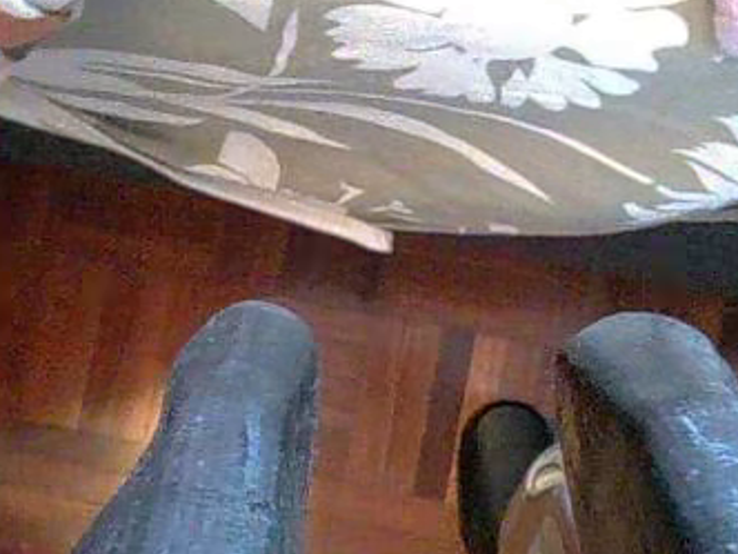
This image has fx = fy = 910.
The camera depth at the spot at column 641, row 486 is 0.07 meters.
The spot at column 272, row 143 sits 0.34 meters from the camera.
The depth of the spot at column 247, row 25 is 0.25 meters.
The spot at column 218, row 25 has a depth from the camera of 0.26 meters.
The camera depth at the spot at column 621, row 354 is 0.09 meters.
